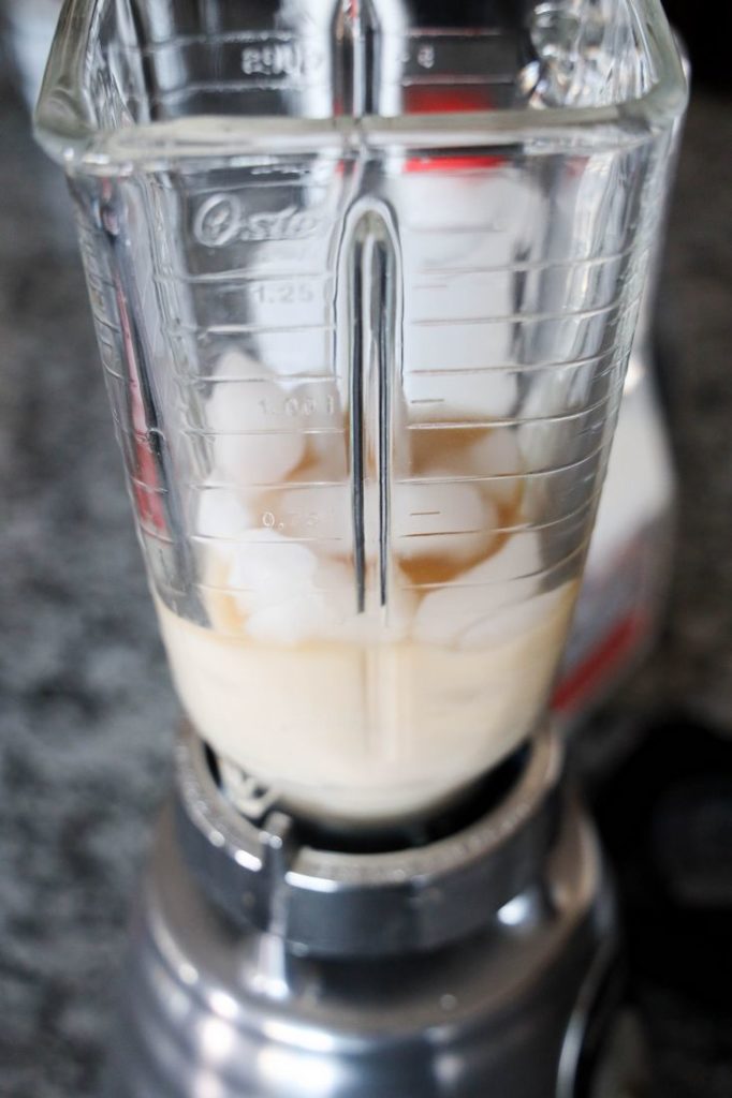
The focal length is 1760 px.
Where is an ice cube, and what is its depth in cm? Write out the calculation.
Position in the image: (249, 425)
Opposite edges: (229, 352), (267, 484)
Size in pixels = √((267 - 229)² + (484 - 352)²) = 137 px
Actual size ≈ 3.1 cm
Distance from the camera = focal length · actual size / size in pixels = 1760 · 3.1 / 137 = 39.8 cm
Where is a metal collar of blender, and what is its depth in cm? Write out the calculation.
Position in the image: (367, 879)
Opposite edges: (189, 866), (542, 863)
Size in pixels = √((542 - 189)² + (866 - 863)²) = 353 px
Actual size ≈ 9.1 cm
Distance from the camera = focal length · actual size / size in pixels = 1760 · 9.1 / 353 = 45.4 cm
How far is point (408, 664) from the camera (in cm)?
41.3
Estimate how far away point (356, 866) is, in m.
0.45
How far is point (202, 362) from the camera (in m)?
0.40
